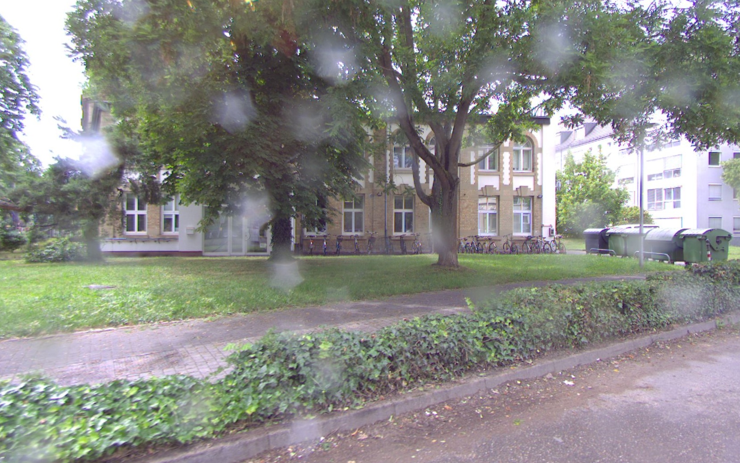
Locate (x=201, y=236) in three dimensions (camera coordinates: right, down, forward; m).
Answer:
(-8.48, 0.25, 22.28)

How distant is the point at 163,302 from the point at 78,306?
1390mm

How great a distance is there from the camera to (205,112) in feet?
27.5

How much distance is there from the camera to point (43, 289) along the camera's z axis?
29.2 feet

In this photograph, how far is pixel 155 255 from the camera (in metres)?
18.8

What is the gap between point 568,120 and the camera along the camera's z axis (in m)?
8.15

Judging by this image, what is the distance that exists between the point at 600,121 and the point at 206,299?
270 inches

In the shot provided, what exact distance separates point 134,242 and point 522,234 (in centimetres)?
2100

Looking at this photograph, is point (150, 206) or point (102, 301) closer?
point (102, 301)

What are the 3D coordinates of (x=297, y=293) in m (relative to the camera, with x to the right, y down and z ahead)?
(-1.34, 1.09, 8.11)

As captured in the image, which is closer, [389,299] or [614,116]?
[614,116]

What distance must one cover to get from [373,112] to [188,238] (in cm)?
1924

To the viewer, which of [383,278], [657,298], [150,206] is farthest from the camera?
[150,206]

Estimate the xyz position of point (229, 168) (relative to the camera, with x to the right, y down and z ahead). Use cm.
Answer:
(-339, -145, 1066)

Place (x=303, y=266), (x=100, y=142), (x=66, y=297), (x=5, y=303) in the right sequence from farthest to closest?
(x=100, y=142), (x=303, y=266), (x=66, y=297), (x=5, y=303)

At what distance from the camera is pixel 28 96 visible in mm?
29136

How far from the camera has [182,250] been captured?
72.4ft

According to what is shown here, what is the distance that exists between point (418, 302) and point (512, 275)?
14.1 ft

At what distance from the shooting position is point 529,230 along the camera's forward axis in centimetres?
2613

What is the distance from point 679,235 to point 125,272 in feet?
62.1

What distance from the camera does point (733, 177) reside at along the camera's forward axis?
29.7 meters

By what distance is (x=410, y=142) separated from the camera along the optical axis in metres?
10.6

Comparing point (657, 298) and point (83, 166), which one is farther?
point (83, 166)
